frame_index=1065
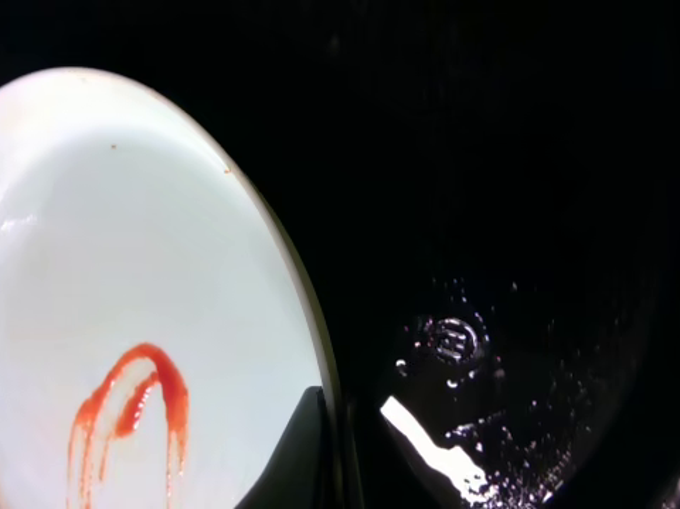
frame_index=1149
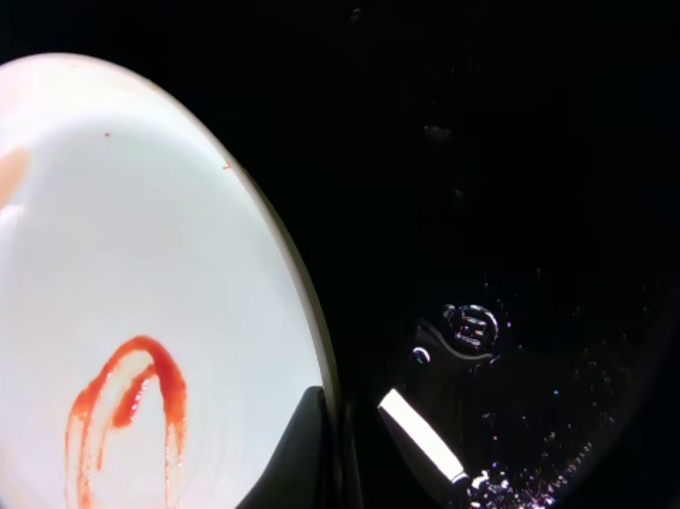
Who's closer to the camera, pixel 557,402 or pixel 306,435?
Pixel 306,435.
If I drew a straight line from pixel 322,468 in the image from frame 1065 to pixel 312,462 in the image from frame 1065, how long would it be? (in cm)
Around 0.5 cm.
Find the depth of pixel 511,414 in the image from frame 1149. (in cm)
Around 12.2 cm.
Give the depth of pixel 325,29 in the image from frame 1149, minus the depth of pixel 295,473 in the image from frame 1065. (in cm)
6.3 cm.
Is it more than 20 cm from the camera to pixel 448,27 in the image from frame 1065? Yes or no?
No.
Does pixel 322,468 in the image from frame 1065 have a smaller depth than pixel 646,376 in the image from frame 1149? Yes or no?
Yes.
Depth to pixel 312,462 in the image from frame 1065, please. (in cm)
Around 6.4 cm.
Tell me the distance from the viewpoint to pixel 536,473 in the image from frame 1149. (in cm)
Around 12.1 cm.
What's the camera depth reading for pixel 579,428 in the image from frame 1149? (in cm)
Around 11.7 cm.
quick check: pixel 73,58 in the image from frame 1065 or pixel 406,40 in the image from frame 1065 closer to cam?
Pixel 406,40 in the image from frame 1065.
